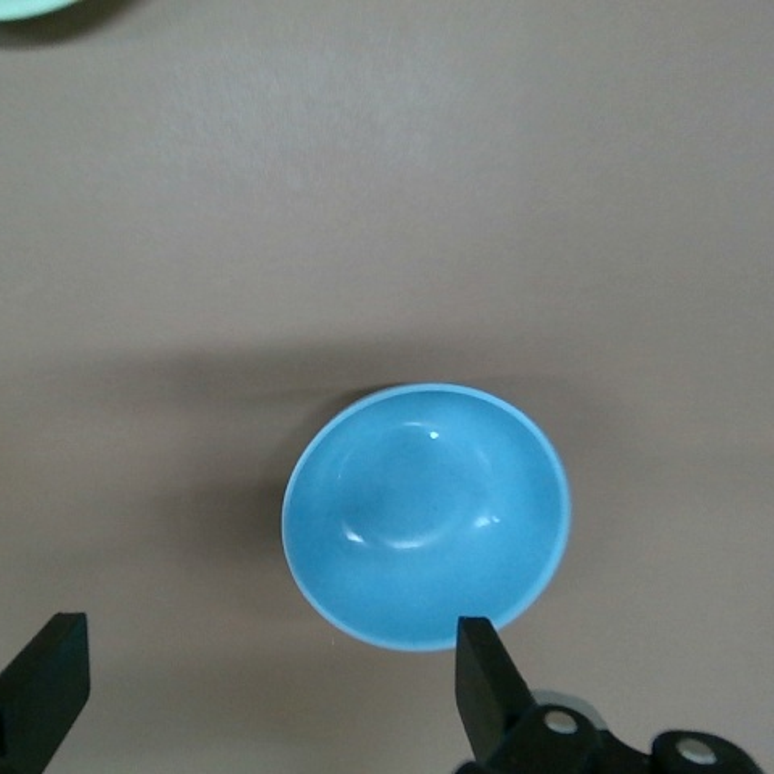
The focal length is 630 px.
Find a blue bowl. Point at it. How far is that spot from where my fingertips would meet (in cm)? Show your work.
Where the fingertips would meet: pixel (275, 630), depth ≈ 16.4 cm
Blue bowl: pixel (426, 516), depth ≈ 34.3 cm
Ahead = object depth - fingertip depth = 34.3 - 16.4 = 17.9 cm
Right of the fingertips ≈ 7.2 cm
Down from the fingertips ≈ 0.5 cm
Total distance = √(ahead² + right² + down²) = √(17.9² + 7.2² + 0.5²) = 19.3 cm
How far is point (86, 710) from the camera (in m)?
0.376
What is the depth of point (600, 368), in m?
0.331
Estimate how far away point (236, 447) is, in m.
0.337
